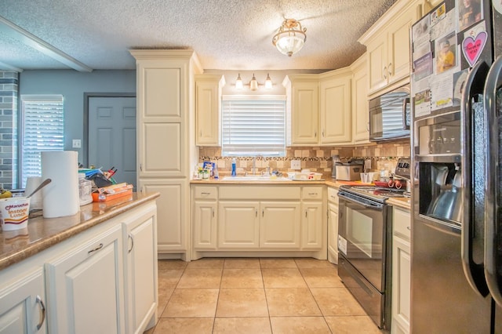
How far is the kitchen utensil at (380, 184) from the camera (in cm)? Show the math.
Edge pixels: (373, 183), (388, 184)
True size: about 13.7 cm
Apparent size = sqrt((388 - 373)^2 + (184 - 183)^2) = 15 px
Focal length: about 240 px
Distance from the camera = focal length * true size / apparent size = 240 * 13.7 / 15 = 219.2 cm
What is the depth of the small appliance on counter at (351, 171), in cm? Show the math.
Edge pixels: (334, 169), (363, 169)
True size: about 34.3 cm
Apparent size = 363 - 334 = 29 px
Distance from the camera = focal length * true size / apparent size = 240 * 34.3 / 29 = 283.9 cm
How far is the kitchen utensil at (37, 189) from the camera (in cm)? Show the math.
Edge pixels: (26, 197), (51, 179)
True size: about 12.1 cm
Apparent size = sqrt((51 - 26)^2 + (197 - 179)^2) = 31 px
Distance from the camera = focal length * true size / apparent size = 240 * 12.1 / 31 = 93.7 cm
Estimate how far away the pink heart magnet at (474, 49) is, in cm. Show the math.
Edge pixels: (485, 31), (469, 66)
True size: about 13.9 cm
Apparent size = sqrt((485 - 469)^2 + (66 - 31)^2) = 38 px
Distance from the camera = focal length * true size / apparent size = 240 * 13.9 / 38 = 87.8 cm
